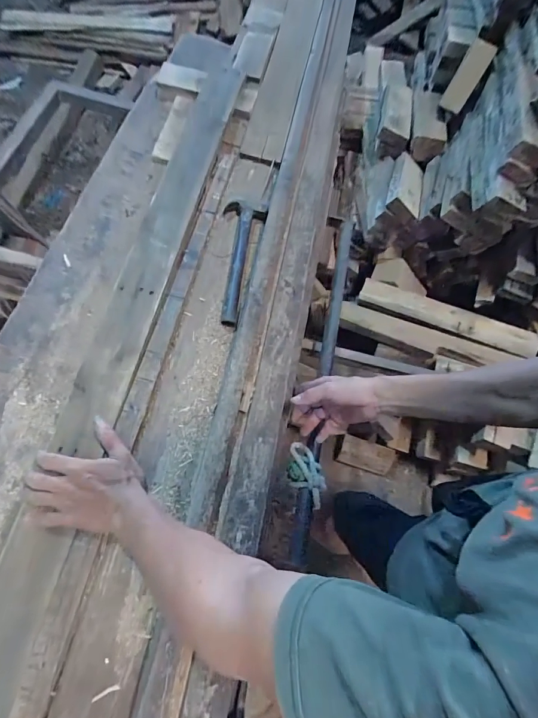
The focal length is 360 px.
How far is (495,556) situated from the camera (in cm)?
23.6

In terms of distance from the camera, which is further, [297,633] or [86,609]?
[86,609]

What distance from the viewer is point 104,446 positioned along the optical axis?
49.2 centimetres

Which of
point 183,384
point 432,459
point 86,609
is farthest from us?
point 432,459

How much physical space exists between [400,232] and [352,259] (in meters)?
0.159

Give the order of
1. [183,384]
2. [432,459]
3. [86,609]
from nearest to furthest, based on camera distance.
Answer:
[86,609]
[183,384]
[432,459]

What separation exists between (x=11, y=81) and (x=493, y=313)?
258.1 centimetres

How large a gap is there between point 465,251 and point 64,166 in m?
1.838

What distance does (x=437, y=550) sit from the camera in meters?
0.528

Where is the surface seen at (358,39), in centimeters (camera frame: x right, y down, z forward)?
(54.2, -193.3, 218.4)

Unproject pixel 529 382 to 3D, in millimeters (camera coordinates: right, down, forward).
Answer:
(319, 29, 441)

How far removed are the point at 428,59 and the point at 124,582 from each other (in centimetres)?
173.9

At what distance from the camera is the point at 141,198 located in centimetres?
76.4

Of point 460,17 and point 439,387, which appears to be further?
point 460,17

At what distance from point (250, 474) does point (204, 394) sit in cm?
14.4

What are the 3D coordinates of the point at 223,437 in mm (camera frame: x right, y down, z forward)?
(-63, 108, 500)

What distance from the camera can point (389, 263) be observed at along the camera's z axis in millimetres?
1138

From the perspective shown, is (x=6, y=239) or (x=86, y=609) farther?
(x=6, y=239)

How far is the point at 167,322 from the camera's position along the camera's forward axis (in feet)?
1.949

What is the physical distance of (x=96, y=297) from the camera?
2.092ft

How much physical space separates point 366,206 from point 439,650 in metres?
1.300

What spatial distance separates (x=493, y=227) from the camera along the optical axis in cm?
101.7

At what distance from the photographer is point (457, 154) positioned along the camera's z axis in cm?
104.4
